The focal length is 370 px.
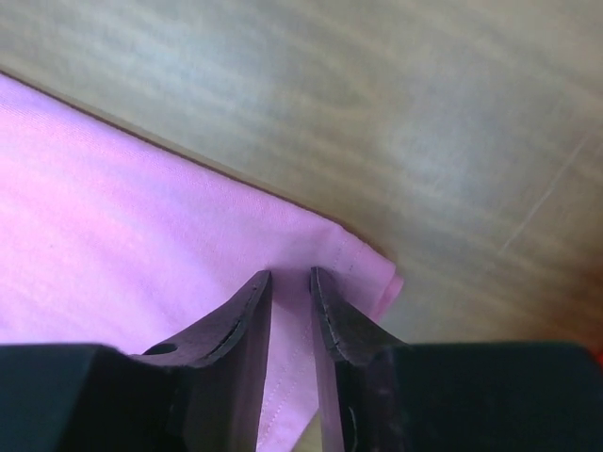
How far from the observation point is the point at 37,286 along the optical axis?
0.540ft

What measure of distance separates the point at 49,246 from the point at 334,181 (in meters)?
0.125

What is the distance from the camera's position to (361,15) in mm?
124

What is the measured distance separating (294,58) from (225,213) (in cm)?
6.2

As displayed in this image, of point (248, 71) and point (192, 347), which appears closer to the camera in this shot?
point (192, 347)

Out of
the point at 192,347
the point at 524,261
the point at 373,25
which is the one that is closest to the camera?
the point at 192,347

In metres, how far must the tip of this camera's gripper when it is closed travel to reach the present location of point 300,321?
0.023

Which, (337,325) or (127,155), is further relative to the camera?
(127,155)

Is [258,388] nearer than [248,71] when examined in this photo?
Yes

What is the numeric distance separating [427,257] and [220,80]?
4.06 inches

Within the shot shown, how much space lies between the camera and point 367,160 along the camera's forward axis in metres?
0.138

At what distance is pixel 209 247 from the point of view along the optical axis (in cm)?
15.1

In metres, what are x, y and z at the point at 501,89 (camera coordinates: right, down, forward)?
(0.069, -0.048, 0.128)

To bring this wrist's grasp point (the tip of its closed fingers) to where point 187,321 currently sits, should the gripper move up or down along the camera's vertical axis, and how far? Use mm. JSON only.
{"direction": "down", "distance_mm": 22}

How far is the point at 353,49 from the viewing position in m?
0.127

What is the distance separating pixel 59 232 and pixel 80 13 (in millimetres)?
85

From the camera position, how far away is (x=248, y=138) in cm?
13.8

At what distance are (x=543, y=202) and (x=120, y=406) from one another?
0.152 m

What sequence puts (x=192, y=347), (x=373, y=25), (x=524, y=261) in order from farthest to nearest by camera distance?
(x=524, y=261), (x=373, y=25), (x=192, y=347)

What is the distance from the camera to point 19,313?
16.9cm

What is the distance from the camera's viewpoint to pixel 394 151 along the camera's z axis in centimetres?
13.6

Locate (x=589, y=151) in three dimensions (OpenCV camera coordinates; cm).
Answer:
(10.3, -2.8, 13.2)

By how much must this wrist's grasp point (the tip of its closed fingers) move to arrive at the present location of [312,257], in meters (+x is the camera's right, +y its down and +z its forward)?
(0.009, -0.008, 0.000)

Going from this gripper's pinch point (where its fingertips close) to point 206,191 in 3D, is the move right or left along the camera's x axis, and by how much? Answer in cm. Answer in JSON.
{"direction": "left", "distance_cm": 3.2}

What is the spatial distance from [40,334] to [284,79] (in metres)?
0.160

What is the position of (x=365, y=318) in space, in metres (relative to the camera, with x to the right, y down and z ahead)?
(0.015, 0.023, 0.093)

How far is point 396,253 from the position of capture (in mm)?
148
